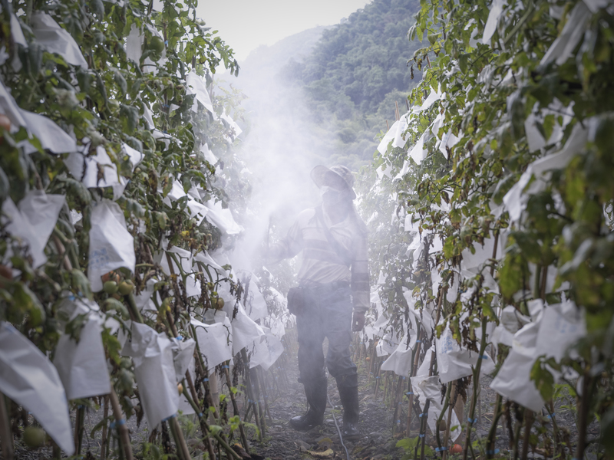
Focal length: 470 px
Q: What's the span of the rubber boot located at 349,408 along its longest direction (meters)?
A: 0.36 m
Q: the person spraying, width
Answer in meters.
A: 0.53 m
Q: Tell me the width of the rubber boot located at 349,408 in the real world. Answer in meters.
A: 0.09 m
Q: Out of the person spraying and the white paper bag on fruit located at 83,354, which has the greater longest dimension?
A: the person spraying
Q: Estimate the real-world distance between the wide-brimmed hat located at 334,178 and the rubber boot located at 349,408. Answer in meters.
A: 1.52 m
